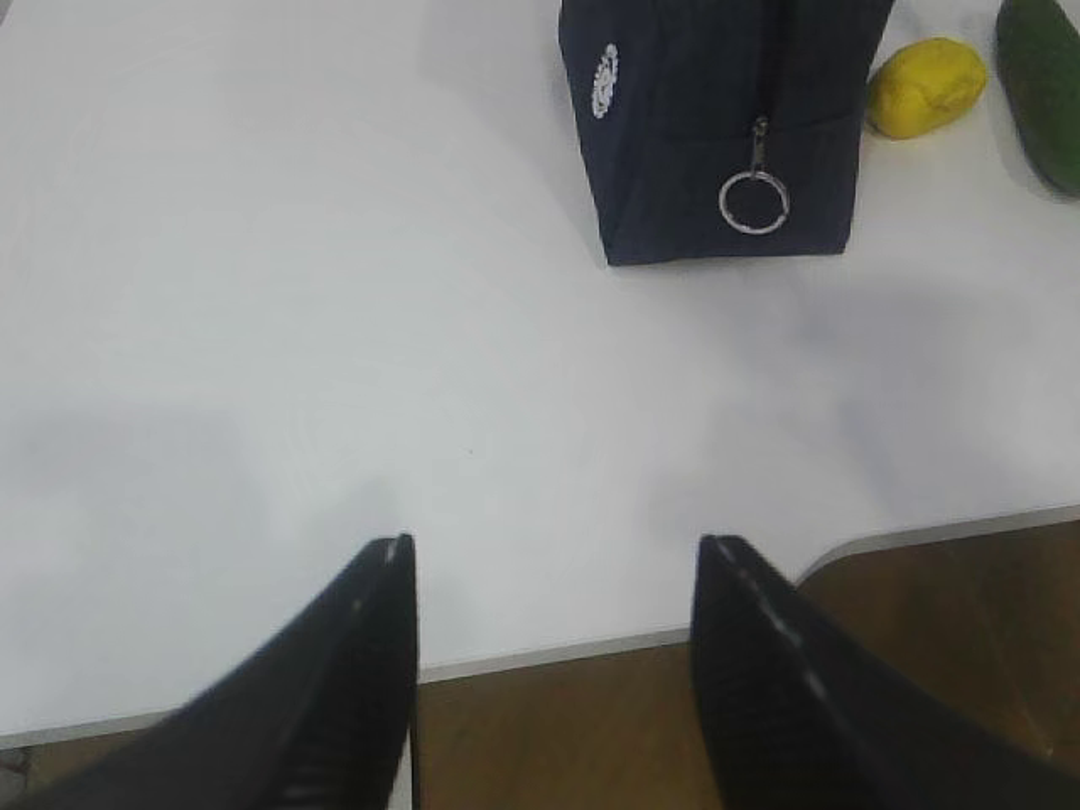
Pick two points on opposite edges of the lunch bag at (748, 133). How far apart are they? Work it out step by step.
Real span: about 13.0 cm
Endpoints: (577, 133), (861, 133)
Apparent span = 861 - 577 = 284 px
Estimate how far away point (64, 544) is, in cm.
32.8
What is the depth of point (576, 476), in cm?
34.0
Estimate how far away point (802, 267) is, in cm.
40.9
